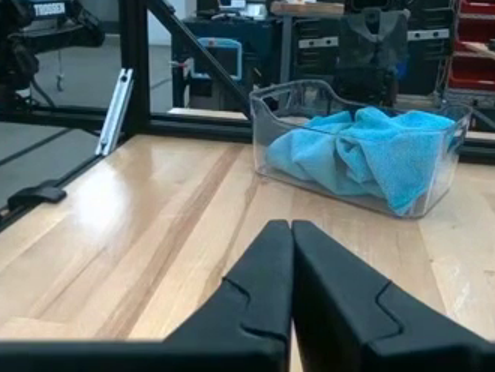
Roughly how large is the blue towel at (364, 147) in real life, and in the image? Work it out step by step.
True size: about 15.4 cm
Edge pixels: (304, 127), (434, 170)
Size in pixels = sqrt((434 - 304)^2 + (170 - 127)^2) = 137 px
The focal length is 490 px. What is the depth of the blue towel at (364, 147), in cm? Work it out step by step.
Distance = focal length * true size / size in pixels = 490 * 15.4 / 137 = 55.1 cm
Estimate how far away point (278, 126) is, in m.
0.608
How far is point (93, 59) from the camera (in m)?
4.079
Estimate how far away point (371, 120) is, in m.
0.574
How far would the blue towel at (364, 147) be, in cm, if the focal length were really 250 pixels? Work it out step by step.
Distance = focal length * true size / size in pixels = 250 * 15.4 / 137 = 28.1 cm
